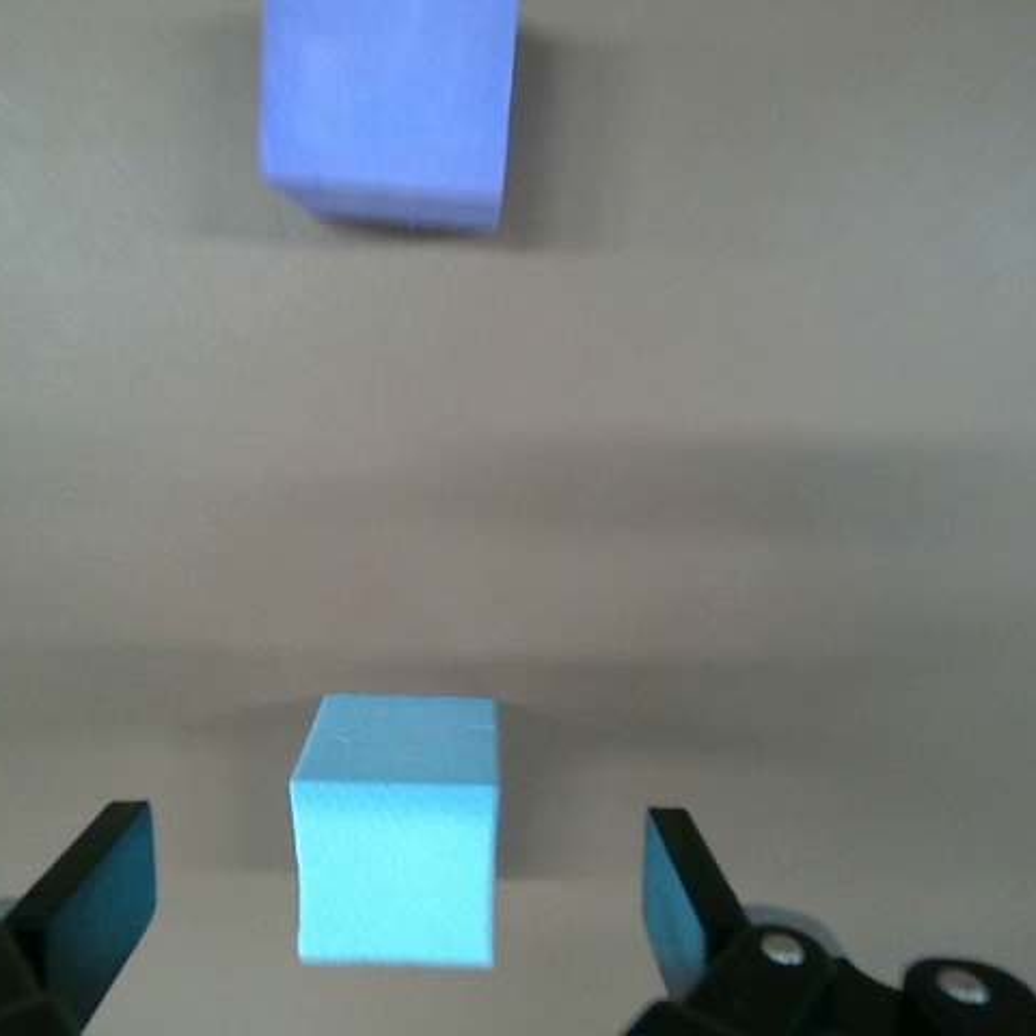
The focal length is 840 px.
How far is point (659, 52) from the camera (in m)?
0.252
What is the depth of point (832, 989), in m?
0.099
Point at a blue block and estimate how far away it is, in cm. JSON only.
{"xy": [393, 786], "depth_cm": 23.7}
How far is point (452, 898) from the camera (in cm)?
24.0
